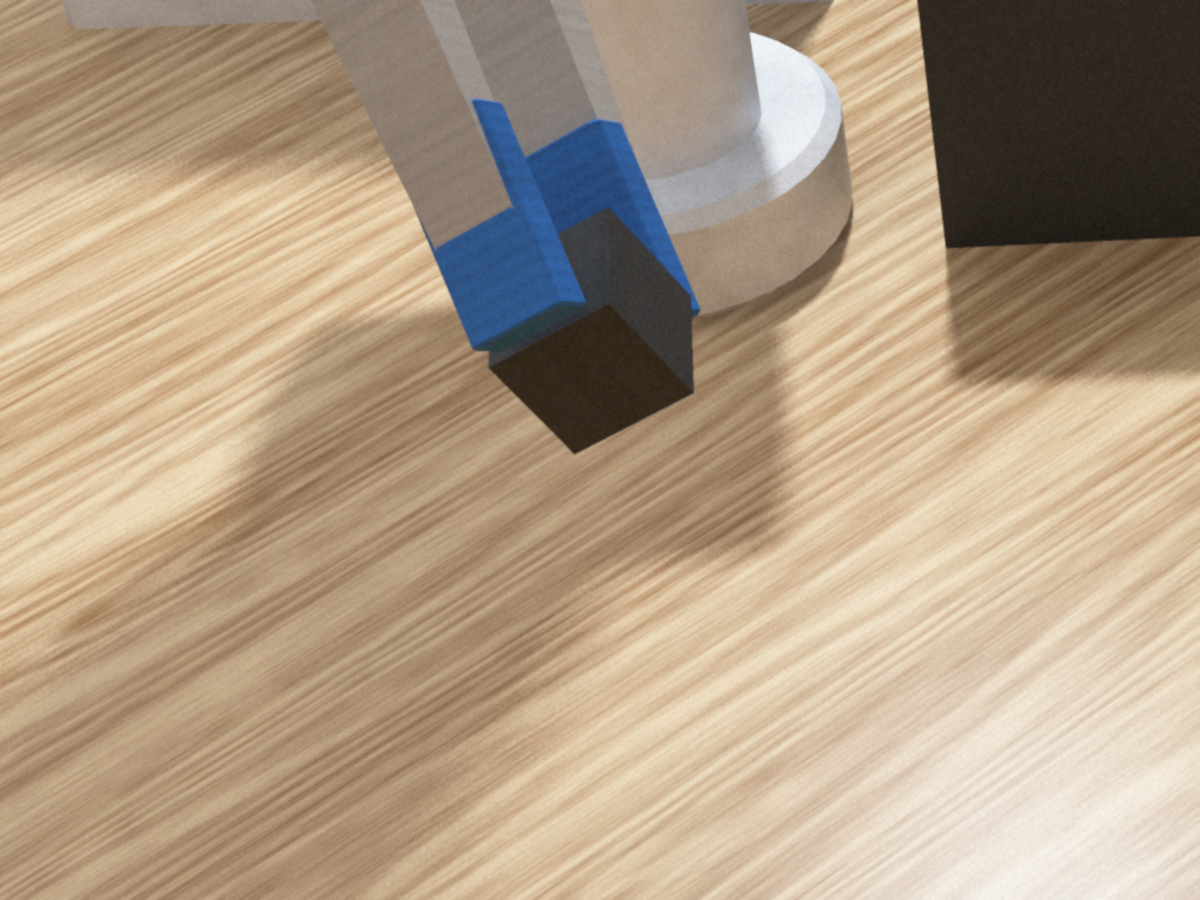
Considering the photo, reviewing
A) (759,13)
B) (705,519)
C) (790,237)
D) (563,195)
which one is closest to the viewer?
(563,195)

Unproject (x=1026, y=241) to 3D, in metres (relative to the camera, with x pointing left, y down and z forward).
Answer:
(-0.114, -0.056, 0.965)

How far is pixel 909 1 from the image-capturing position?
107.2 cm

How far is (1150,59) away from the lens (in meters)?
0.924

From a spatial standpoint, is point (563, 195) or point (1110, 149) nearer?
point (563, 195)

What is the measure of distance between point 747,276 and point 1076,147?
9.3 centimetres

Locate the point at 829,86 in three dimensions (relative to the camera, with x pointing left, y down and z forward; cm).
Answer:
(-6.3, -9.9, 98.1)

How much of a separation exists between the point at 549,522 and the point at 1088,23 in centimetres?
18.8

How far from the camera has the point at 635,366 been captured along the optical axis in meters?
0.547

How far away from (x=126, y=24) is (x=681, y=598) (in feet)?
1.153

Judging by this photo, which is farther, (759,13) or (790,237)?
(759,13)

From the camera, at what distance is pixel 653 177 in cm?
95.4

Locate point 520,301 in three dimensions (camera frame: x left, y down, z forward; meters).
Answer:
(0.012, -0.022, 0.533)

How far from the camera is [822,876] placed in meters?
0.791

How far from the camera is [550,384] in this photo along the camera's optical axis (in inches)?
21.62

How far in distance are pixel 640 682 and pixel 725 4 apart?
0.193m

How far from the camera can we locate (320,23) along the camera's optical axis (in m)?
1.115

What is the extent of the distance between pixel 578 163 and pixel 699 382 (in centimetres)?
36.7

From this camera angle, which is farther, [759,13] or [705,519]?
[759,13]

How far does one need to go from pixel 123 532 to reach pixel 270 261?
11.9cm

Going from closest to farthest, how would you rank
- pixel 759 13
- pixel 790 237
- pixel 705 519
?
pixel 705 519 → pixel 790 237 → pixel 759 13

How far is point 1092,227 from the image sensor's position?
3.147ft

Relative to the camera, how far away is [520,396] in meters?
0.551
